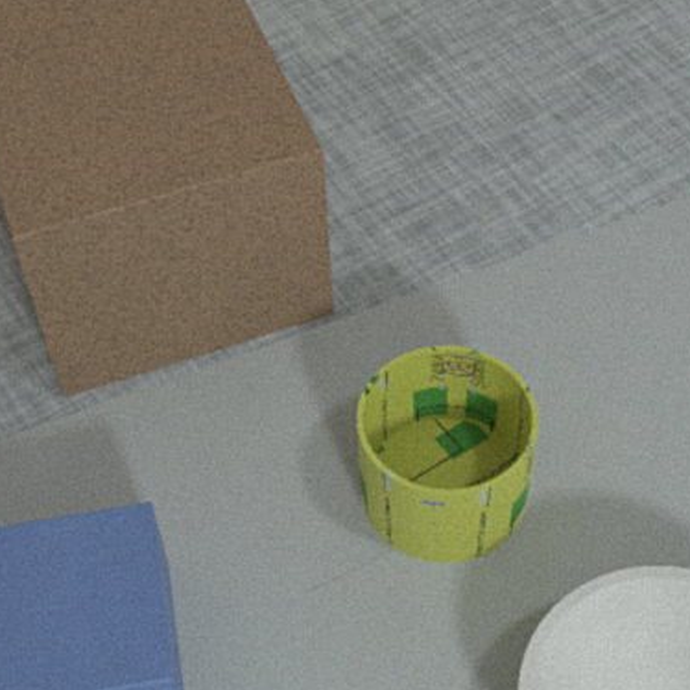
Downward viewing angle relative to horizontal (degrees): 52
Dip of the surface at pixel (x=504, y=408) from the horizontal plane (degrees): 89
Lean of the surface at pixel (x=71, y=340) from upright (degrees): 0
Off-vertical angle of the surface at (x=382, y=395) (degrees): 0
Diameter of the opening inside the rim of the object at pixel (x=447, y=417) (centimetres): 6
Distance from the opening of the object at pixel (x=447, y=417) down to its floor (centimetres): 4
